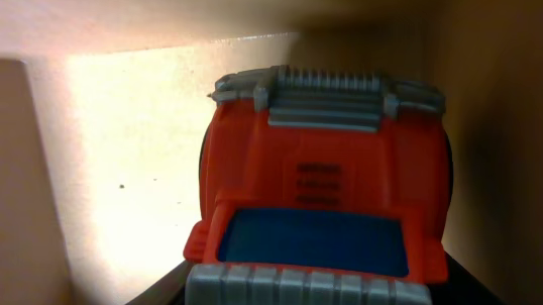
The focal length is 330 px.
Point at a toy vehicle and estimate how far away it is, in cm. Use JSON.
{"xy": [315, 249], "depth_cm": 6.6}
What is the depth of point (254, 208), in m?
0.07
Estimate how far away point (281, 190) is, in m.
0.07
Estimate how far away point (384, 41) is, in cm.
13.6
